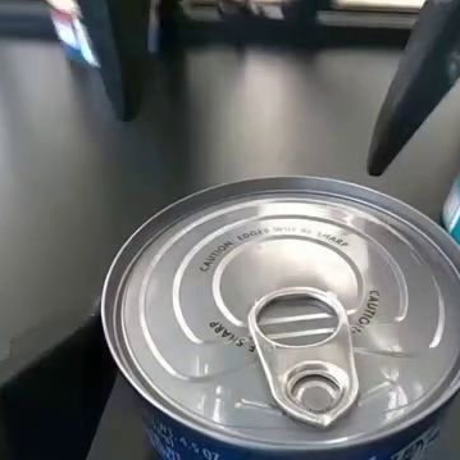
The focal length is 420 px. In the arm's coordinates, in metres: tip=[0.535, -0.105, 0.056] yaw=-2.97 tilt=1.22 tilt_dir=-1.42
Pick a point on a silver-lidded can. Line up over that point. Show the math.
Silver-lidded can: at (294, 306)
Spot straight below the gripper: (286, 305)
Error right in the image ≈ -0.001 m
Error up in the image ≈ -0.014 m
Image right, in the arm's axes = (cos(yaw), sin(yaw)) = (cos(-2.97), sin(-2.97)) = (-0.985, -0.171)
Image up, in the arm's axes = (-sin(yaw), cos(yaw)) = (0.171, -0.985)
Move = error right * image right + error up * image up = -0.001 * (-0.985, -0.171) + (-0.014) * (0.171, -0.985) = (-0.001, 0.014) m
New position = tip + move = (0.535, -0.105) + (-0.001, 0.014) = (0.534, -0.091) m
Length of the move = sqrt((-0.001)^2 + 0.014^2) = 0.014 m
Already lined up (within 0.02 m)? 0.014 < 0.02, so yes
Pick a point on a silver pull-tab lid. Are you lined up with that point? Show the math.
Silver pull-tab lid: at (312, 376)
Spot straight below the gripper: (286, 305)
Error right in the image ≈ 0.001 m
Error up in the image ≈ -0.031 m
Image right, in the arm's axes = (cos(yaw), sin(yaw)) = (cos(-2.97), sin(-2.97)) = (-0.985, -0.171)
Image up, in the arm's axes = (-sin(yaw), cos(yaw)) = (0.171, -0.985)
Move = error right * image right + error up * image up = 0.001 * (-0.985, -0.171) + (-0.031) * (0.171, -0.985) = (-0.006, 0.030) m
New position = tip + move = (0.535, -0.105) + (-0.006, 0.030) = (0.529, -0.075) m
Length of the move = sqrt((-0.006)^2 + 0.030^2) = 0.031 m
Lined up (within 0.02 m)? 0.031 >= 0.02, so no
